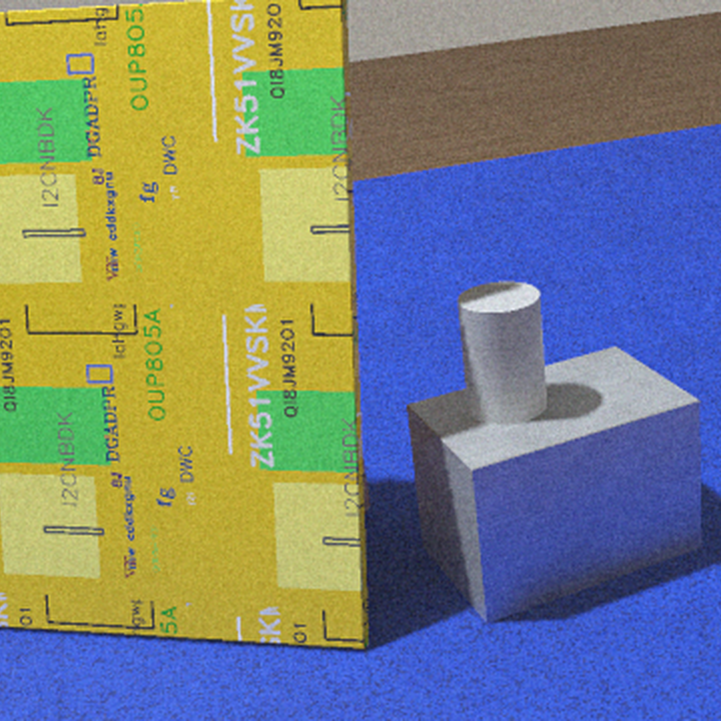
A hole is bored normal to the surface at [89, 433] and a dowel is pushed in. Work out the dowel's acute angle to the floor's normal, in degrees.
73 deg
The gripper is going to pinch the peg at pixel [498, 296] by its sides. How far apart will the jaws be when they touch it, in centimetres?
3.2 centimeters
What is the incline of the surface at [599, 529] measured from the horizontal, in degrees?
90 deg
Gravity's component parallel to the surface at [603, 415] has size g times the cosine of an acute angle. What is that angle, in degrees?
90 deg
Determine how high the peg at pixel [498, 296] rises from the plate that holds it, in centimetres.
4.7 centimeters
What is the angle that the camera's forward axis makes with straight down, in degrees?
66 deg
